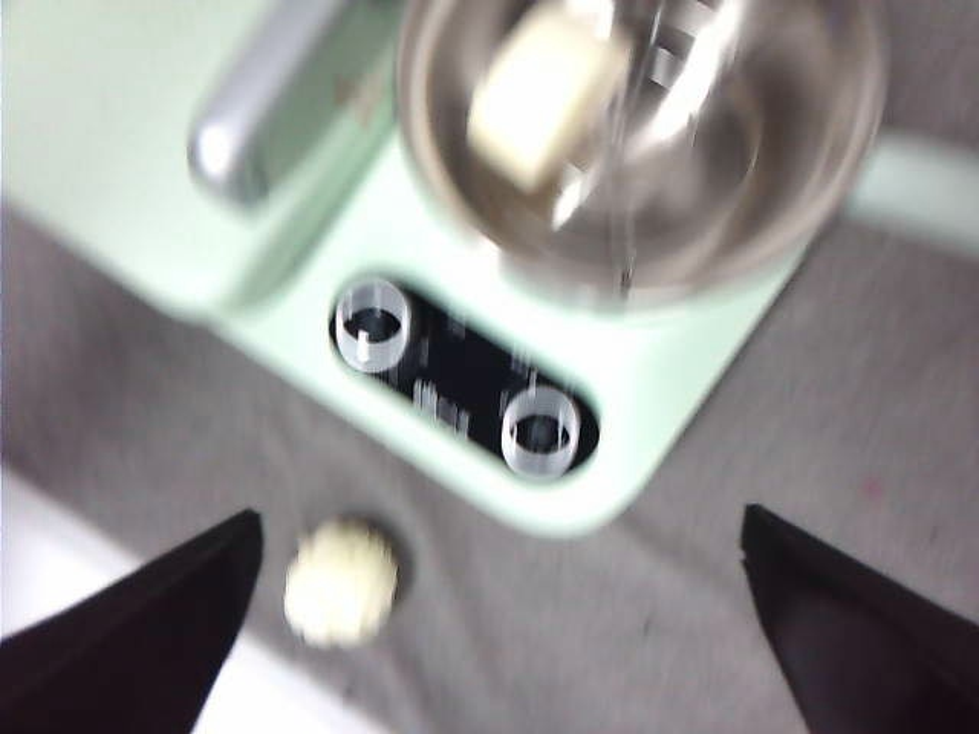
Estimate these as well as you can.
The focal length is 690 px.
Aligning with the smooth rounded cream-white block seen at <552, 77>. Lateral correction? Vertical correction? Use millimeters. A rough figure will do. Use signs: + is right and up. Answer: (17, 78)
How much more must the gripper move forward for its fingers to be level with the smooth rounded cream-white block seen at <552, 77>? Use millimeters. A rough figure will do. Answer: 150
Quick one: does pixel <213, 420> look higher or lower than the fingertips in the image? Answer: higher
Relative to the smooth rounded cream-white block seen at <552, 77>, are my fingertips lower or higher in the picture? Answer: lower
